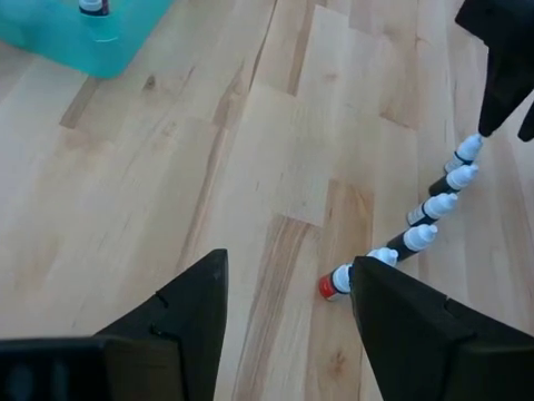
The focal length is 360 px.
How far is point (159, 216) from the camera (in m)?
0.258
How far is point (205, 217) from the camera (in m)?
0.267
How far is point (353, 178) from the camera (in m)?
0.319
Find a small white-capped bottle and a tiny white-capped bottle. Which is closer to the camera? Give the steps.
Small white-capped bottle: at (335, 283), depth: about 24.4 cm
Tiny white-capped bottle: at (451, 184), depth: about 31.2 cm
Compare the depths: 24.4 < 31.2
Closer: small white-capped bottle
